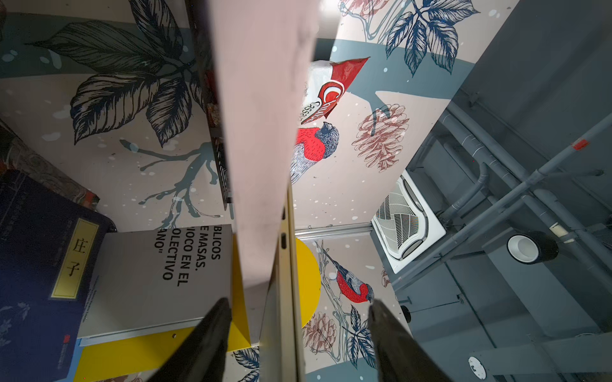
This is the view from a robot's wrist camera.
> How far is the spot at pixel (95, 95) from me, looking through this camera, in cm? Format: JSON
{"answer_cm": 41.6}
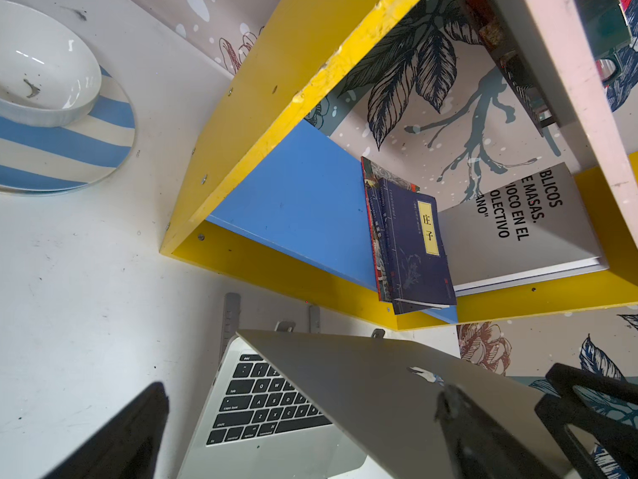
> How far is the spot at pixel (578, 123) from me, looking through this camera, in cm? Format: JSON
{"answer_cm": 17.0}
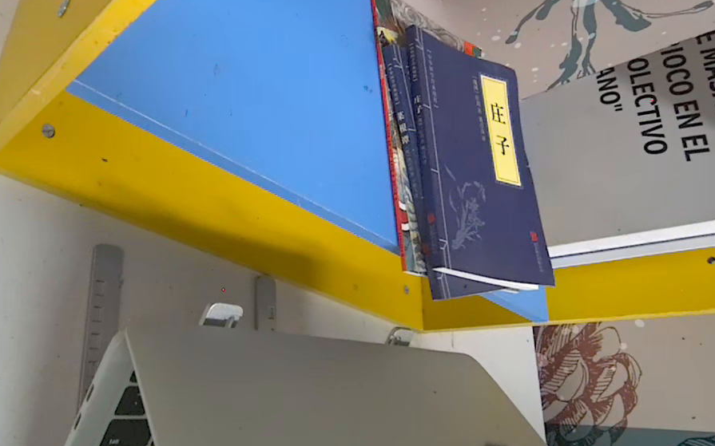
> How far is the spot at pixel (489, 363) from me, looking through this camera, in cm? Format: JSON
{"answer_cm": 77.1}
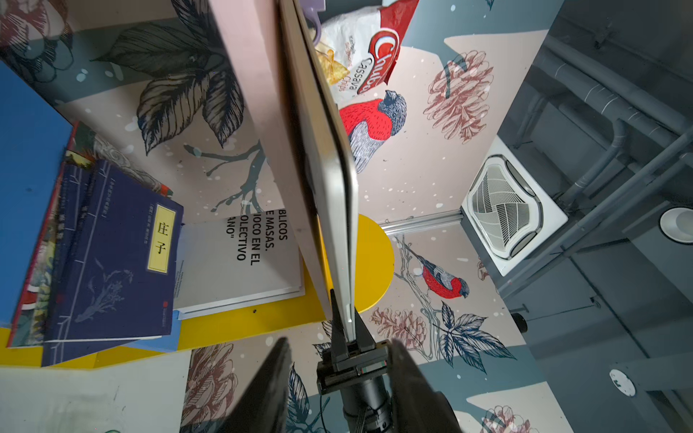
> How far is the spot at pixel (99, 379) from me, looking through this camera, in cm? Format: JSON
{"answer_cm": 40.8}
